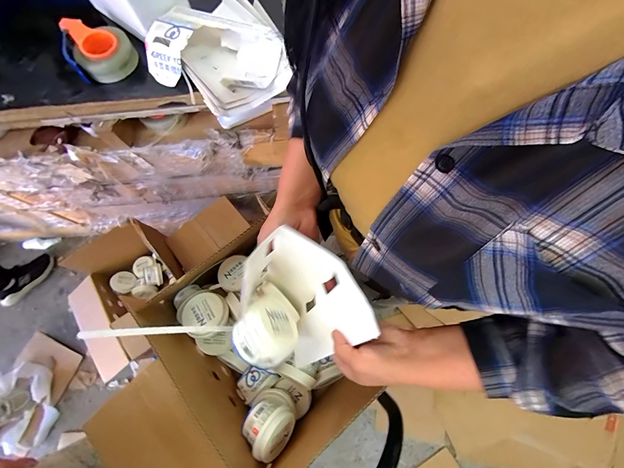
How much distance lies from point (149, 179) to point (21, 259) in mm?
950

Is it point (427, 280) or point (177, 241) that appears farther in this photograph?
point (177, 241)

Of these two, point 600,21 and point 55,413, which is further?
point 55,413

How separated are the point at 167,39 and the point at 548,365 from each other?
869 millimetres

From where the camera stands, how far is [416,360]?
12.45 inches

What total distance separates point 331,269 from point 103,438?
65.1cm

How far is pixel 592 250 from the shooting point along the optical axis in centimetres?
15.0

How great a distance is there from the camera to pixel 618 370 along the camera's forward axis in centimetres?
24.6

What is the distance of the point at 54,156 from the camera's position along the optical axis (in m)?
0.787

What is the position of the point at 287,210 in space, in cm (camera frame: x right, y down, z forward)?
(-3.4, -3.3, 39.7)

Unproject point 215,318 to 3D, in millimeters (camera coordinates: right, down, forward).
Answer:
(-183, 159, 541)

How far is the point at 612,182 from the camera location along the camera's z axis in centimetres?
13.0

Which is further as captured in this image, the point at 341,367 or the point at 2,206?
the point at 2,206

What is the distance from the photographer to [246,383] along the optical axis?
0.590 metres

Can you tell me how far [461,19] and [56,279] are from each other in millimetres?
1780

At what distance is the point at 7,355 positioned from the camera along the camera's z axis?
1.285 meters

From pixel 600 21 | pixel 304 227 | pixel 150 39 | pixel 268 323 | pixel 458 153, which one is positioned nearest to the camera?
pixel 600 21

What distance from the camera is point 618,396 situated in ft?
0.802

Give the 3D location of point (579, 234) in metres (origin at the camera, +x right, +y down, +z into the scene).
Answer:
(0.140, 0.000, 0.150)

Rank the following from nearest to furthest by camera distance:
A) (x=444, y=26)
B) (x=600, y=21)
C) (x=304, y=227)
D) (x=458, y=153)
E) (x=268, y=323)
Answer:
1. (x=600, y=21)
2. (x=444, y=26)
3. (x=458, y=153)
4. (x=268, y=323)
5. (x=304, y=227)

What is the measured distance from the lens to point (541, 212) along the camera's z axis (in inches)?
6.12

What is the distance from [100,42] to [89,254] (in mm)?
612

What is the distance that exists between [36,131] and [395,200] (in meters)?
1.013
